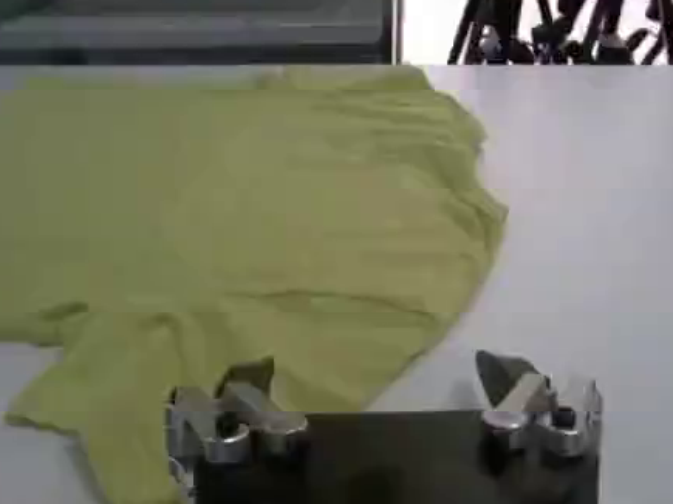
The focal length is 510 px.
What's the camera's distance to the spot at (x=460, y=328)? Close to 10.3 inches.
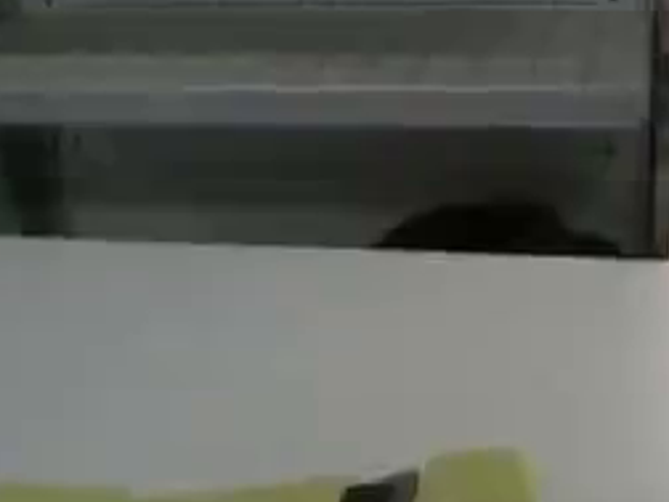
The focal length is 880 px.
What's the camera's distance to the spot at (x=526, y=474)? Close to 9.7 inches.
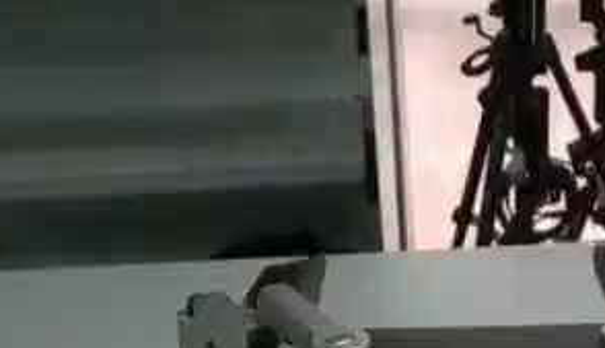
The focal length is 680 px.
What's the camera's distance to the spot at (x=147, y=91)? Close to 57.0 inches.
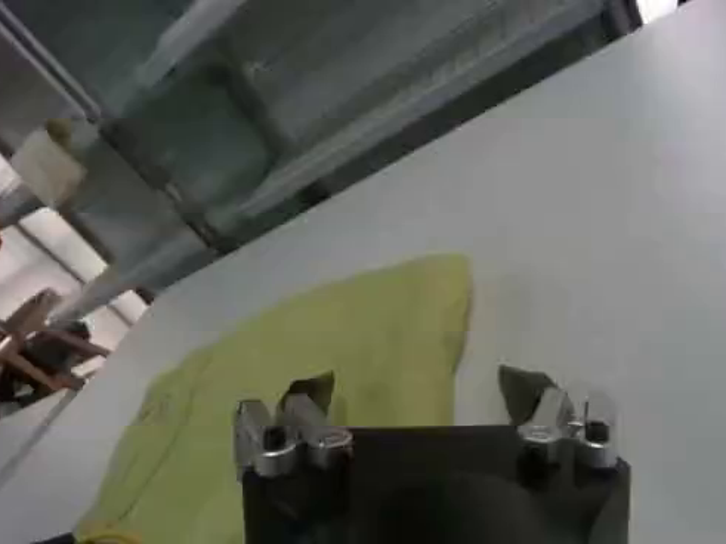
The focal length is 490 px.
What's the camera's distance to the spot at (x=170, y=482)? Close to 13.2 inches.
